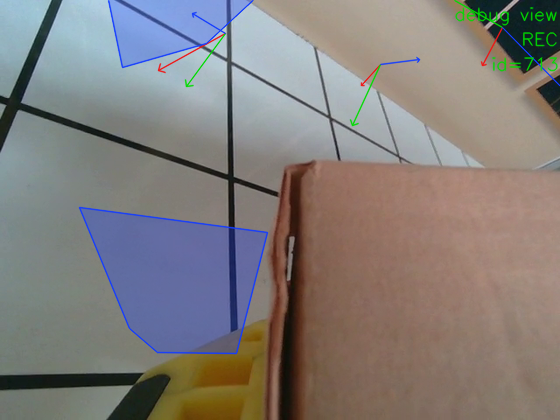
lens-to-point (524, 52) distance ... 41.5 centimetres
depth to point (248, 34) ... 27.4 centimetres
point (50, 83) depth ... 15.0 centimetres
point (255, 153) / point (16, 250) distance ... 13.3 centimetres
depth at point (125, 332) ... 12.4 centimetres
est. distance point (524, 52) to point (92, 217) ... 50.4 centimetres
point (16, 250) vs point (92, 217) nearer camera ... Point (16, 250)
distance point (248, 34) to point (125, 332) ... 24.0 centimetres
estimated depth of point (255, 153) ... 21.5 centimetres
